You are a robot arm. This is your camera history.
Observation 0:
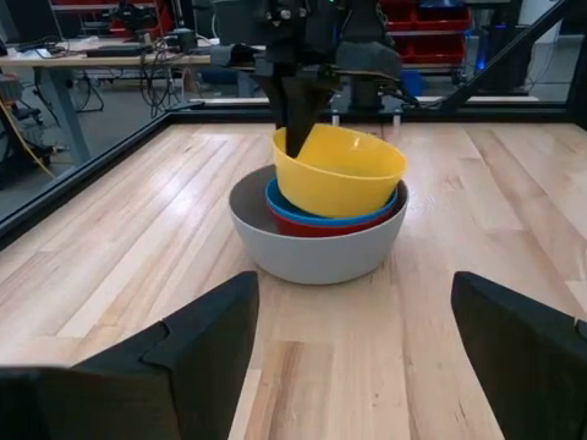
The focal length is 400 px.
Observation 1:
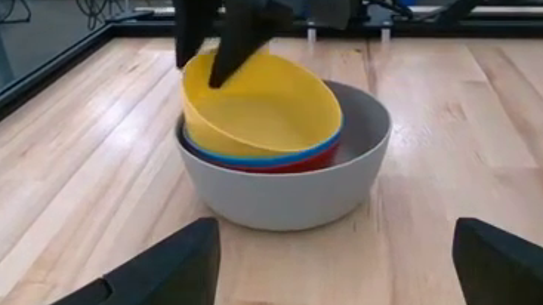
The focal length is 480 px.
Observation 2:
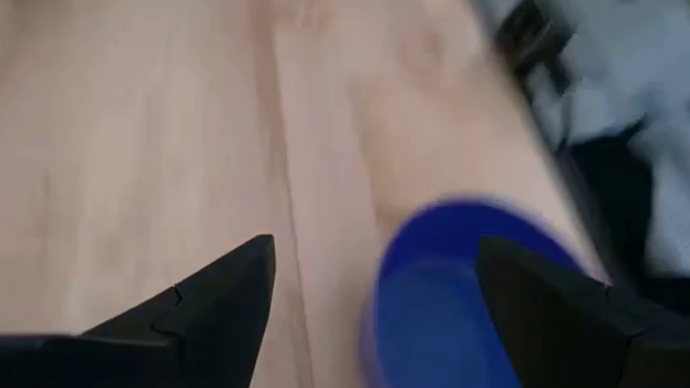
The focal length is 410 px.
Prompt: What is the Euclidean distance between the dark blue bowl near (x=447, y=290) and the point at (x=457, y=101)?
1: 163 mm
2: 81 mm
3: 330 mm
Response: 1

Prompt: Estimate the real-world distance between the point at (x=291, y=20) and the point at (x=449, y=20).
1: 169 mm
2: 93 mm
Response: 1

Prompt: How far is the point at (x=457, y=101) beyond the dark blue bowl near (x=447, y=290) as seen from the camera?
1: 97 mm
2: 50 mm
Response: 1

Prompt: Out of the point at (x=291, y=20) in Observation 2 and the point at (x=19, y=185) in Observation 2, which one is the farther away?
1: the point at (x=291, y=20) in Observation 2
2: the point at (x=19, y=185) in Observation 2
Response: 1

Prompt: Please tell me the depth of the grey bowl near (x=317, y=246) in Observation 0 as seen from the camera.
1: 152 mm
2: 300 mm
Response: 2

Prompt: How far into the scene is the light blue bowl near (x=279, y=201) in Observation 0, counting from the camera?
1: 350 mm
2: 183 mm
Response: 1

